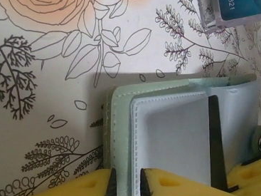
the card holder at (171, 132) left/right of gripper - Right
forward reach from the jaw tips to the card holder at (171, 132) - 3.2 cm
